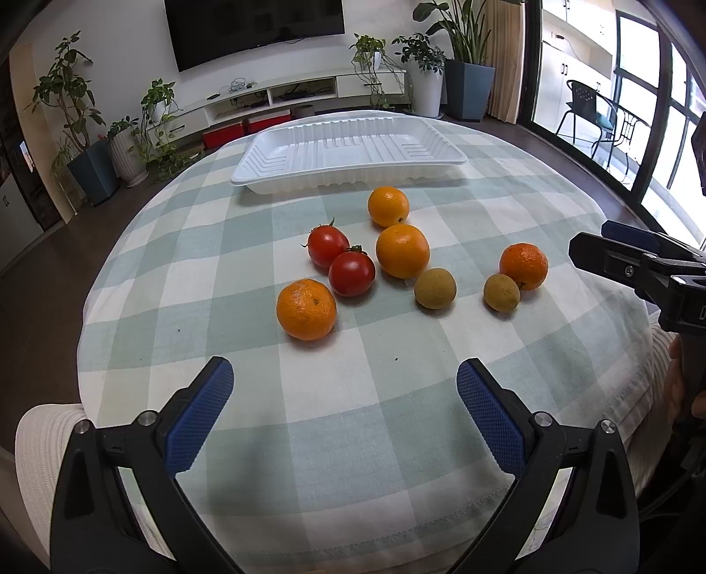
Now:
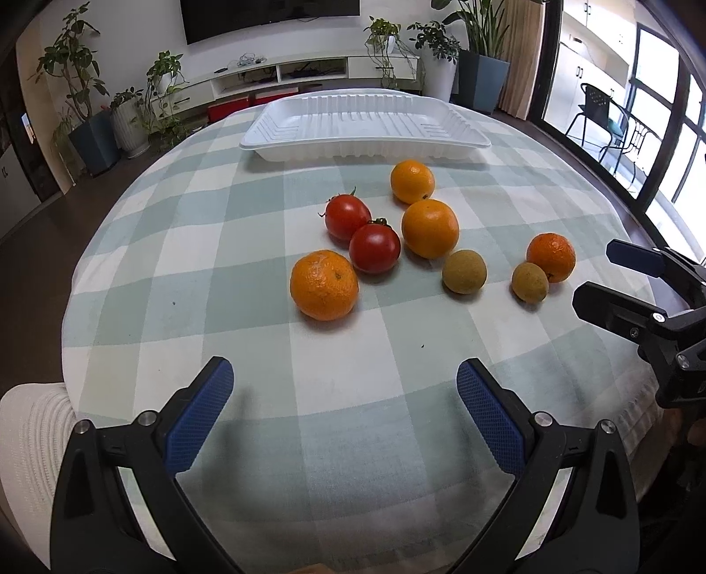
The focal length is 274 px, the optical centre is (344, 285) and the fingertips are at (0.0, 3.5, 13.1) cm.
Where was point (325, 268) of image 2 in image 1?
[304, 296]
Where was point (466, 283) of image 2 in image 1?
[435, 300]
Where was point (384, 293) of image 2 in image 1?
[361, 313]
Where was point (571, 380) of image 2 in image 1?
[546, 382]
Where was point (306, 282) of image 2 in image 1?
[289, 308]
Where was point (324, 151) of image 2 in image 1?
[308, 182]
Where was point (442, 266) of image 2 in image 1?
[415, 284]
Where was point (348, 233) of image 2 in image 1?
[328, 261]
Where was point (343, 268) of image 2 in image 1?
[321, 294]
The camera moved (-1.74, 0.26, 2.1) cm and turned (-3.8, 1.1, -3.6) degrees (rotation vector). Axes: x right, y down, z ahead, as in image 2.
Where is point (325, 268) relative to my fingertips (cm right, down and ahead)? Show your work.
In image 1: (304, 296)
Lens distortion: small
Corrected for the turn = (304, 296) rotated by (3.8, -1.1, 3.6) degrees = (299, 275)
Disparity in x = 299 - 325 = -26 px
Pixels from centre = 299 - 344 = -45 px
Depth = (focal length * move right - pixels from centre * move ahead) / disparity = (274 * (-1.74) - (-45) * 2.1) / (-26) = (-476.76 - (-94.5)) / (-26) = -382.26 / (-26) = 14.7 cm
Right of the camera = (x - centre x) * depth / focal length = (325 - 344) * 14.7 / 274 = -1.0 cm
Down from the camera = (y - centre y) * depth / focal length = (268 - 285) * 14.7 / 274 = -0.9 cm
Offset = (right, down, depth) - fingertips = (-1.0, -0.9, 14.7) - (0.0, 3.5, 13.1) = (-1.0, -4.4, 1.6) cm
Between the fingers? no
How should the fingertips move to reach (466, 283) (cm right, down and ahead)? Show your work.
In image 1: (435, 300)
Lens distortion: too large to triangulate
Estimated depth ~ 15.5 cm
Right of the camera ~ 7.4 cm
Down from the camera ~ -0.1 cm
Offset = (right, down, depth) - fingertips = (7.4, -0.1, 15.5) - (0.0, 3.5, 13.1) = (7.4, -3.6, 2.4) cm
Between the fingers? no
